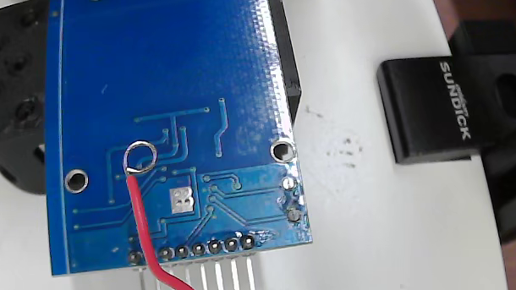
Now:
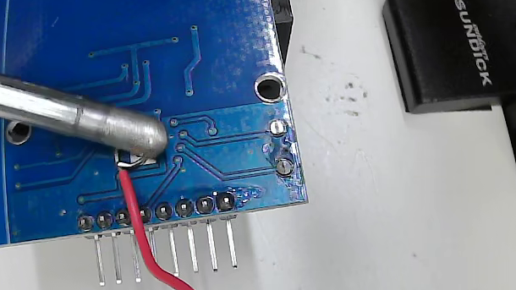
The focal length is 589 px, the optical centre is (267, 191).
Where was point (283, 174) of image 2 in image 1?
[293, 220]
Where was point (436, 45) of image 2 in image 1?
[422, 104]
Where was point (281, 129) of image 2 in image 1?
[291, 185]
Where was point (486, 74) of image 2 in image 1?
[466, 129]
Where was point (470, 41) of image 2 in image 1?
[453, 100]
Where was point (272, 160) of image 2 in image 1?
[284, 209]
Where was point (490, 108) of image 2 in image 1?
[469, 158]
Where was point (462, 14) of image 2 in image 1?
[446, 76]
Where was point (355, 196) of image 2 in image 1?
[351, 236]
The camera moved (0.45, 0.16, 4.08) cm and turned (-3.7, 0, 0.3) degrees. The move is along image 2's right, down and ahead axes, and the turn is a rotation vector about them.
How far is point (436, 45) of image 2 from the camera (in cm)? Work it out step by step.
Same point in image 1: (422, 104)
Lens distortion: too large to triangulate
Depth ~ 23.0 cm
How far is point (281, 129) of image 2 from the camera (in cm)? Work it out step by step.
Same point in image 1: (291, 185)
Lens distortion: small
Corrected for the turn = (291, 185) rotated by (3.7, 0, -0.3) degrees = (291, 147)
Disparity in y = 147 - 129 = 18 px
Pixels from centre = 147 - 191 = -44 px
Depth = (focal length * move down - pixels from centre * move ahead) / disparity = (589 * 0.16 - (-44) * 4.08) / 18 = (94.24 - (-179.52)) / 18 = 273.76 / 18 = 15.2 cm
